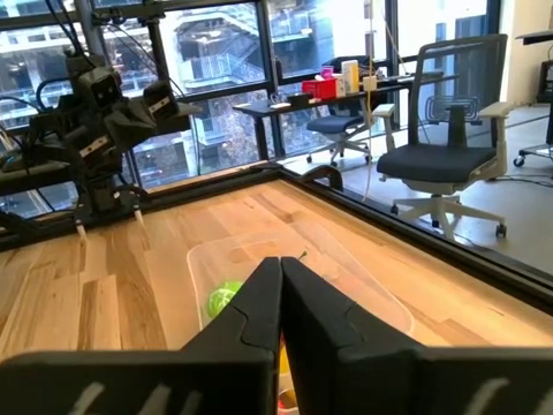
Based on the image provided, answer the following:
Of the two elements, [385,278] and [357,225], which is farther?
[357,225]

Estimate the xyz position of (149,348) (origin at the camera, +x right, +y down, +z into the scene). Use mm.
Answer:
(-130, 144, 365)

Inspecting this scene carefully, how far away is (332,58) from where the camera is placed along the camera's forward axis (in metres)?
3.554

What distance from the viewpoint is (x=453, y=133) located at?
2321 mm

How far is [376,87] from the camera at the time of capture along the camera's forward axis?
281.4cm

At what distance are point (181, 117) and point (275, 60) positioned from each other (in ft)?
10.218

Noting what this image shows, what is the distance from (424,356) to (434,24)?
14.674ft

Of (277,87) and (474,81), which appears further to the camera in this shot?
(277,87)

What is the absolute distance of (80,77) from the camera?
1.759ft

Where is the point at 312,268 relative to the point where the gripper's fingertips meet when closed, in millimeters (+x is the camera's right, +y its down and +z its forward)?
(45, 58, 372)

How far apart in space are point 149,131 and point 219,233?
0.197 m

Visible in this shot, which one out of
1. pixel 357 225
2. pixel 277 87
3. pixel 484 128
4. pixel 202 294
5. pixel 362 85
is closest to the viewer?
pixel 202 294

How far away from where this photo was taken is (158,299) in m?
0.447

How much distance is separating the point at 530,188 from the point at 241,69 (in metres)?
2.505

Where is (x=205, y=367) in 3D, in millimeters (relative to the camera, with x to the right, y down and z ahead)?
(-7, 15, 34)

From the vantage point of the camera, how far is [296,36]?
11.221 ft

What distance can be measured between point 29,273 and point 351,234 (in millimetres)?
503

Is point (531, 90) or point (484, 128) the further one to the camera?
point (531, 90)

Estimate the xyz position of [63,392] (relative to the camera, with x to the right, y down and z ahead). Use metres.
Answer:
(-0.020, 0.018, 0.033)

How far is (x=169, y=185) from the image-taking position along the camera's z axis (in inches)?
32.59

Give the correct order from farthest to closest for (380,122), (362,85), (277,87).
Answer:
(277,87), (380,122), (362,85)

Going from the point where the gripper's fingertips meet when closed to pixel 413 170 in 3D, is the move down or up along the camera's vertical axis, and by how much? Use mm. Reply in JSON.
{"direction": "up", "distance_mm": 233}

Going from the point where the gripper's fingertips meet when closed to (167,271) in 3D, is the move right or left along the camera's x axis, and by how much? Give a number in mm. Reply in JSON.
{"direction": "left", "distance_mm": 154}

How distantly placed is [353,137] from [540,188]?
1527 mm

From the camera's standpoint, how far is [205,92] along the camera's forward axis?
3366 mm

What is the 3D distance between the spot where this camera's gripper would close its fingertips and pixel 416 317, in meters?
0.322

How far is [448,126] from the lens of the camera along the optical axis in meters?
2.348
